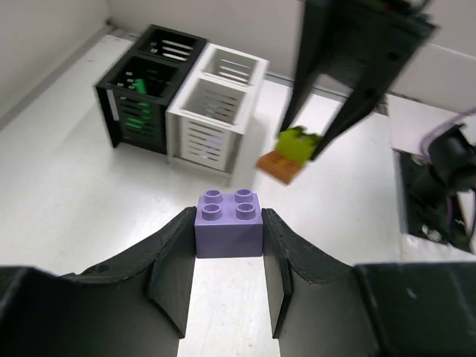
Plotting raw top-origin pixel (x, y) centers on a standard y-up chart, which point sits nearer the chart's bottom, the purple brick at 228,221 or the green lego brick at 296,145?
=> the green lego brick
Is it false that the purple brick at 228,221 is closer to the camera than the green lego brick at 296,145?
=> no
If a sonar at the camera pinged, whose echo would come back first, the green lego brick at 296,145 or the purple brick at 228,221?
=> the purple brick
